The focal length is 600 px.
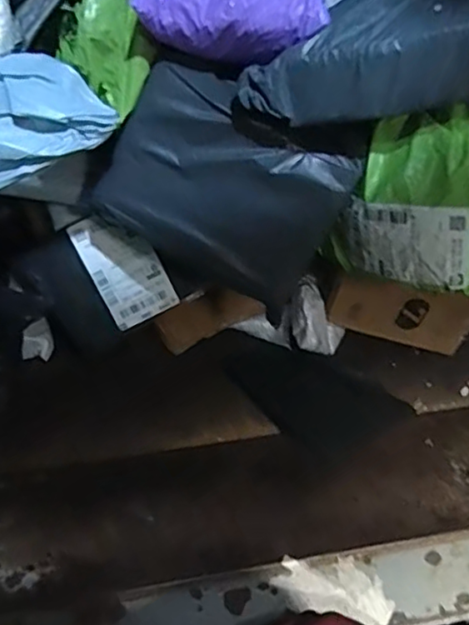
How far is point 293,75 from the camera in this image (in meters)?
0.474

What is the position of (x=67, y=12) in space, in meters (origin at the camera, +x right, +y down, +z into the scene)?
(-0.144, -0.258, 0.525)

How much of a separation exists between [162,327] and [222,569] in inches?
12.17

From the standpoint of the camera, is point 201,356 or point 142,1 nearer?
point 142,1

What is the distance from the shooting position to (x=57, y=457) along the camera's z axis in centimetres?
65.6

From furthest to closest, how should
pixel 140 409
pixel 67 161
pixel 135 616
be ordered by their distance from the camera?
pixel 140 409, pixel 67 161, pixel 135 616

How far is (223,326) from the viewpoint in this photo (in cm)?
75.4

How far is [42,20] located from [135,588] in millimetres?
485

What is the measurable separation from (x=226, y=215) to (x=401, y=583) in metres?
0.358

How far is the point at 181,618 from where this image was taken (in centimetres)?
48.4

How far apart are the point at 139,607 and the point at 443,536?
0.273 metres

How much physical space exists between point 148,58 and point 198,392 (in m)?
0.369

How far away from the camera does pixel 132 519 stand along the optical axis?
1.856 ft

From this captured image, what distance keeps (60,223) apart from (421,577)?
0.497 meters

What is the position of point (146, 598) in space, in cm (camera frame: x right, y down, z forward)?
(-7.2, 23.5, 49.2)

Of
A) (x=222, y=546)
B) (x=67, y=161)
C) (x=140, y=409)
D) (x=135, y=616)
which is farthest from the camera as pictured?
(x=140, y=409)

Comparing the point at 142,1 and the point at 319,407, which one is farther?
the point at 319,407

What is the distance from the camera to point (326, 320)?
29.51 inches

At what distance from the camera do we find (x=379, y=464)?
631 millimetres

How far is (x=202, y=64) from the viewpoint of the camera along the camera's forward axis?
54.1 centimetres

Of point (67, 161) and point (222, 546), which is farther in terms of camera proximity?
point (67, 161)

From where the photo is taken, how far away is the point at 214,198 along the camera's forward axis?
55.3 centimetres

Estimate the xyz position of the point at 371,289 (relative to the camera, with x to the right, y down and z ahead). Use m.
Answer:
(0.157, -0.026, 0.696)
